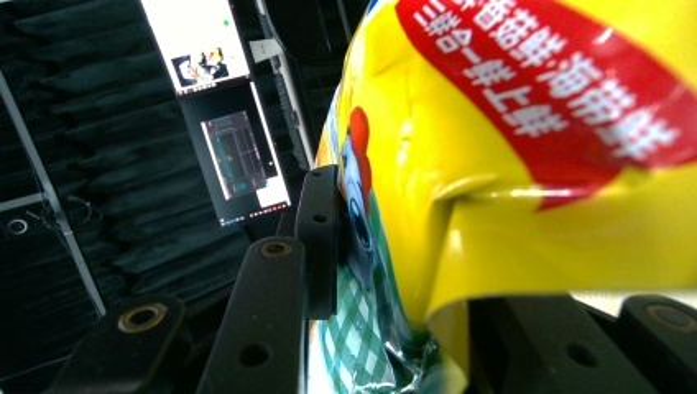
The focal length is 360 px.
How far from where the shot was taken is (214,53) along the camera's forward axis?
162.4 cm

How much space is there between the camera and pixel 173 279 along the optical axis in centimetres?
224.5

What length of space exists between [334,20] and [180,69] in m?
0.769

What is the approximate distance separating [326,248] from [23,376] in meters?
3.146

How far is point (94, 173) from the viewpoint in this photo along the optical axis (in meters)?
2.093

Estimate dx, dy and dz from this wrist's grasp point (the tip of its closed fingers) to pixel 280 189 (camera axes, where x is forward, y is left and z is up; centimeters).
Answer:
(168.0, 35.2, 4.1)

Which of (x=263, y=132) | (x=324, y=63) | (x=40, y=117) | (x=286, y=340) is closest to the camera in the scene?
(x=286, y=340)

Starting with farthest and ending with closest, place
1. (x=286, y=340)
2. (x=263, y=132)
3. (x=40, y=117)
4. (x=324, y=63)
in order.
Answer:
1. (x=40, y=117)
2. (x=263, y=132)
3. (x=324, y=63)
4. (x=286, y=340)

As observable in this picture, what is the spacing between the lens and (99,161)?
208.6 centimetres

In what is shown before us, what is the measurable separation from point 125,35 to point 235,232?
127.8cm

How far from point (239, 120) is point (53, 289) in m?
1.630

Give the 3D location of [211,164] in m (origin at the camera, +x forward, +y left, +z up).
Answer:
(1.749, 0.674, 0.159)

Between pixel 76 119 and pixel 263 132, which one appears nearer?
pixel 263 132

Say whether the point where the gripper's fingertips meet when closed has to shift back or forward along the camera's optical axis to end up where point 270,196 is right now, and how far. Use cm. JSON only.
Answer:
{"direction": "forward", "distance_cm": 168.3}

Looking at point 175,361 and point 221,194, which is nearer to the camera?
point 175,361

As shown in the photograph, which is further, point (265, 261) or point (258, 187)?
point (258, 187)

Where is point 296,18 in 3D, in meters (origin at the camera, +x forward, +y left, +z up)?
(1.140, 0.166, 0.574)

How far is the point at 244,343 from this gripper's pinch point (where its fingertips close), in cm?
6.6

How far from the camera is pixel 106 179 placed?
6.904ft

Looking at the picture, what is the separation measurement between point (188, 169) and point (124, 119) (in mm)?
457

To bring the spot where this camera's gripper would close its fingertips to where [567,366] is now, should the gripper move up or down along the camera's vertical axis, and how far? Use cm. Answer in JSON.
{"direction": "down", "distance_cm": 2.2}

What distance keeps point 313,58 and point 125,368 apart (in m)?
1.221

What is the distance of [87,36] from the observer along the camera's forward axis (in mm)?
1979

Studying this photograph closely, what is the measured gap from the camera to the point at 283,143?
1.822 meters

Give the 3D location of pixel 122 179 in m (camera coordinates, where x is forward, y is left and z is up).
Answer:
(2.114, 1.347, 0.105)

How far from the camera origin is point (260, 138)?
1.741m

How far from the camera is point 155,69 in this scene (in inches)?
79.68
